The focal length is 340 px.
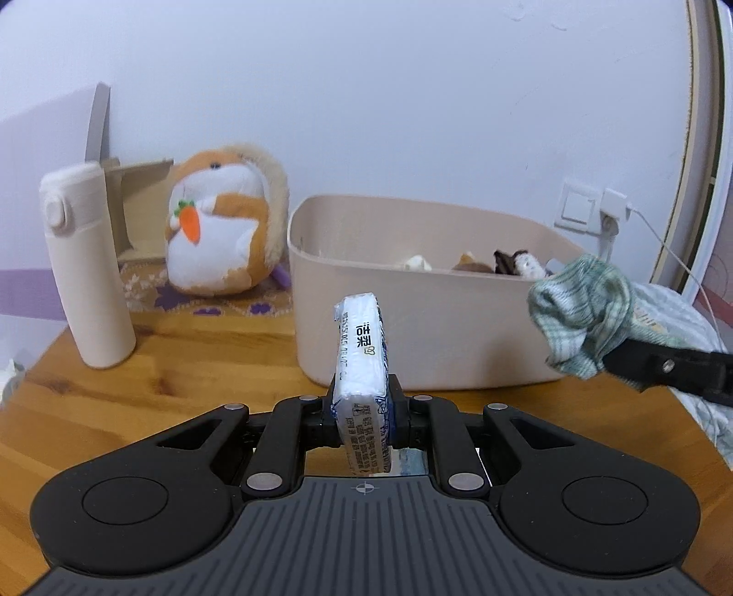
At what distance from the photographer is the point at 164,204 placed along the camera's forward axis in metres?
0.429

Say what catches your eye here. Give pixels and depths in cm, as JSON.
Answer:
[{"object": "white tissue pack", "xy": [362, 362], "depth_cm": 10.1}, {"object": "cardboard box", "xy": [138, 211], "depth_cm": 43.3}, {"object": "beige tub", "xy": [412, 339], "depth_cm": 24.0}, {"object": "cloth", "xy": [582, 312], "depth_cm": 14.0}, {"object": "cream flask", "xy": [87, 271], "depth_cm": 20.8}, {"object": "plush hamster", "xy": [220, 234], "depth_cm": 32.4}]

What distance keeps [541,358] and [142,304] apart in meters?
0.434

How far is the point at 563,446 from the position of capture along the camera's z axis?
7.1cm

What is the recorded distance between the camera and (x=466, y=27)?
38.1 cm

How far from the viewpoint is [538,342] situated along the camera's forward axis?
10.07 inches

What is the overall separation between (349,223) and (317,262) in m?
0.197

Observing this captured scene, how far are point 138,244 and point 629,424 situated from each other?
0.700m

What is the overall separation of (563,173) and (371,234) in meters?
0.394

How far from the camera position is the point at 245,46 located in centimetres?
37.1

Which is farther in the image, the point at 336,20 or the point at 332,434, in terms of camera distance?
the point at 336,20

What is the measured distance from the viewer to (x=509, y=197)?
0.527 m

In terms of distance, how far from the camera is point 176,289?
0.354m

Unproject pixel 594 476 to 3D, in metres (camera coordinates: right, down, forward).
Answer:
(0.048, 0.037, 0.053)

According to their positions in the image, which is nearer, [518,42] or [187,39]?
[187,39]

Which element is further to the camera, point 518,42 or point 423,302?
point 518,42

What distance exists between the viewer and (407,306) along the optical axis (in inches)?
8.75

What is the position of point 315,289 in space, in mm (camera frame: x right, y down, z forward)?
(-32, -7, 219)
